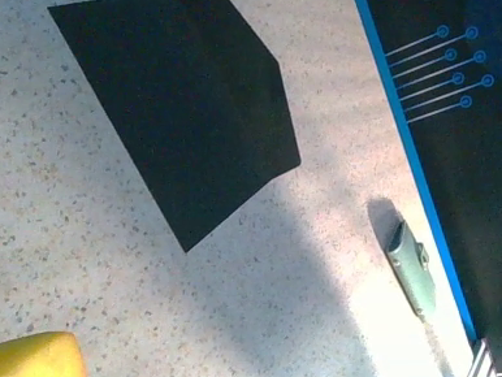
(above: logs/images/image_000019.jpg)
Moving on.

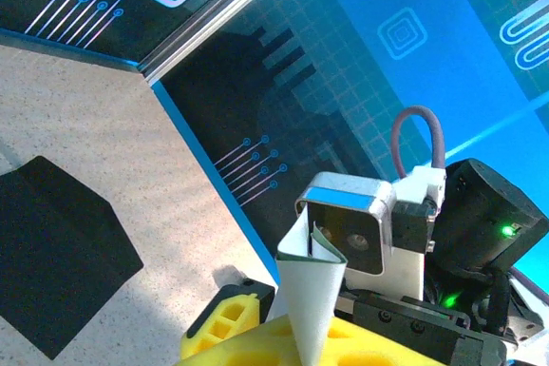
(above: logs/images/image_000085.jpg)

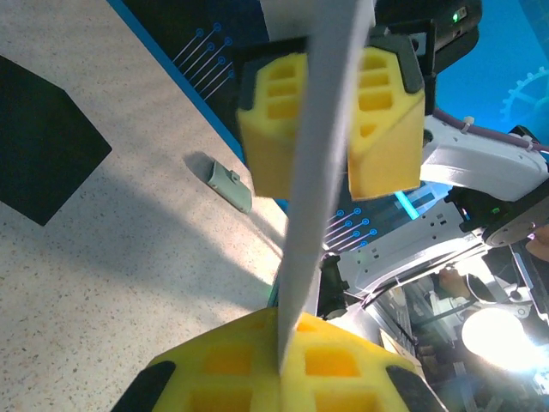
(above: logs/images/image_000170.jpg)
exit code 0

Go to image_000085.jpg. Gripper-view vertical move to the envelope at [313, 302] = Up.
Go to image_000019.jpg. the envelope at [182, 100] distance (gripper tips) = 32 centimetres.
